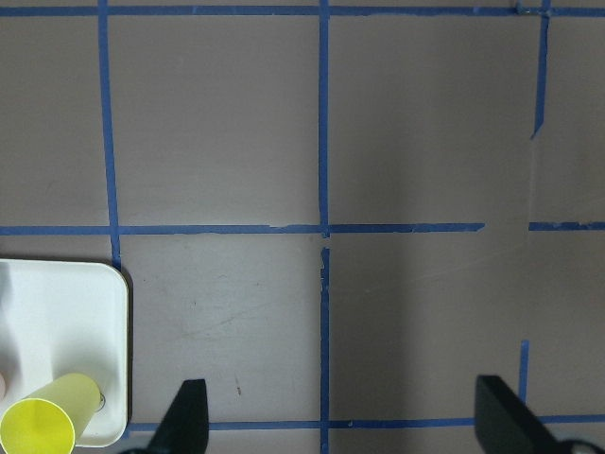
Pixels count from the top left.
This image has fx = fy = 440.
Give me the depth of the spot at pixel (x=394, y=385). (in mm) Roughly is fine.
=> 532
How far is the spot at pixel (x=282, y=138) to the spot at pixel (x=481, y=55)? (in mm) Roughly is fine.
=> 241
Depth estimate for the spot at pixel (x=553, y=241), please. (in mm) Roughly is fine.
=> 515
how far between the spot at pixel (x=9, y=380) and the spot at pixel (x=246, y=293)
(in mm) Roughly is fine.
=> 302
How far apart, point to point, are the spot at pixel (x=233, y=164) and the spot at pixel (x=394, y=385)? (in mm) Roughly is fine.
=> 326
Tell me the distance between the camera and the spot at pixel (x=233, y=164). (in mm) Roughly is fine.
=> 498
